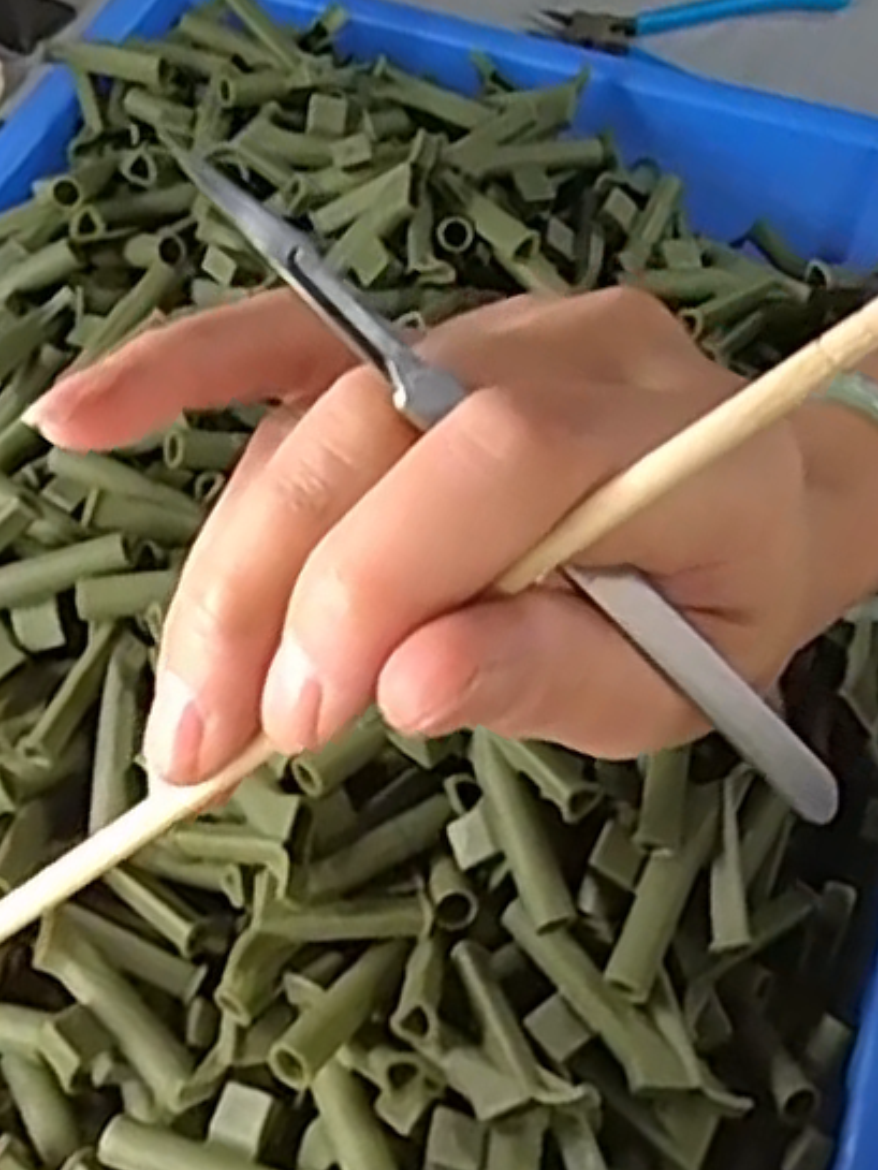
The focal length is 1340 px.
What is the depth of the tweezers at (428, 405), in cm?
18.3
